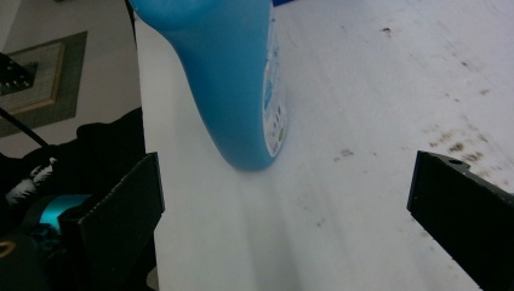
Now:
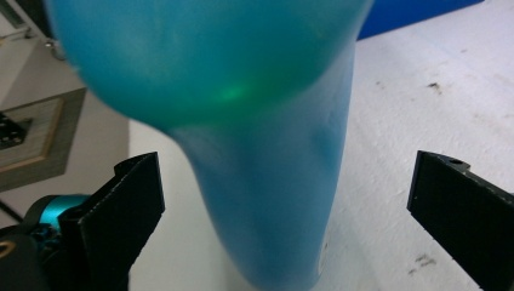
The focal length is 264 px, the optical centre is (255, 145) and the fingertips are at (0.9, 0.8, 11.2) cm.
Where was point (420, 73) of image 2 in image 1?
[378, 19]
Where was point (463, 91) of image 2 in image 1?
[408, 35]
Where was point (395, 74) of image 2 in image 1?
[358, 20]
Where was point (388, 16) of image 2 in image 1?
out of view
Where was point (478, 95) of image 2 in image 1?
[418, 38]
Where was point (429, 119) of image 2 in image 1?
[375, 57]
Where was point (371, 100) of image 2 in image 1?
[334, 41]
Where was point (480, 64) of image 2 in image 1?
[428, 12]
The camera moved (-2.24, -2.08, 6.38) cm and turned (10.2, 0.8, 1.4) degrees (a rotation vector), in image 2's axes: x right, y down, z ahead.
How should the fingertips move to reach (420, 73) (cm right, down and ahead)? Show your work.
Same point in image 1: (378, 19)
Lens distortion: small
Without the rotation = (378, 19) rotated by (-10.2, -0.8, -1.4) degrees = (363, 71)
Parallax in x = 363 - 420 = -57 px
Pixels from centre = 363 - 255 = 108 px
Depth = (focal length * move right - pixels from centre * move ahead) / parallax = (264 * (-2.24) - 108 * 6.38) / (-57) = (-591.36 - 689.04) / (-57) = -1280.4 / (-57) = 22.5 cm
Right of the camera ≈ 14.1 cm
Down from the camera ≈ -6.3 cm
From the fingertips = (right, down, depth) - fingertips = (14.1, -6.3, 22.5) - (0.9, 0.8, 11.2) = (13.2, -7.1, 11.3) cm
Would closing now pinch that exact spot? no
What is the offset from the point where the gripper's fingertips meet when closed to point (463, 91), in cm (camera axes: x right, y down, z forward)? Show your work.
Same point in image 1: (408, 35)
Lens distortion: small
Without the rotation = (408, 35) rotated by (-10.2, -0.8, -1.4) degrees = (393, 84)
Parallax in x = 393 - 463 = -70 px
Pixels from centre = 393 - 255 = 138 px
Depth = (focal length * move right - pixels from centre * move ahead) / parallax = (264 * (-2.24) - 138 * 6.38) / (-70) = (-591.36 - 880.44) / (-70) = -1471.8 / (-70) = 21.0 cm
Right of the camera ≈ 16.7 cm
Down from the camera ≈ -4.4 cm
From the fingertips = (right, down, depth) - fingertips = (16.7, -4.4, 21.0) - (0.9, 0.8, 11.2) = (15.8, -5.2, 9.8) cm
Would closing now pinch that exact spot? no
